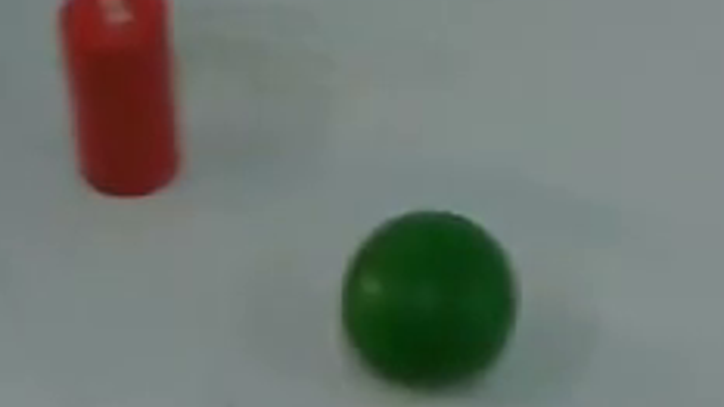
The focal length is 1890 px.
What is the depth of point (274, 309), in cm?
50.0
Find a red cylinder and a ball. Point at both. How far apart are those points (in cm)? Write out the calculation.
Red cylinder: at (116, 13), depth ≈ 48.8 cm
Ball: at (433, 290), depth ≈ 46.1 cm
Difference in the image plane ≈ 10.6 cm
Depth difference = 48.8 - 46.1 = 2.7 cm
Distance = √(difference in the image plane² + depth difference²) = √(10.6² + 2.7²) = 10.9 cm
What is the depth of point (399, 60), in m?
0.559
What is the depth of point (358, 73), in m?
0.558
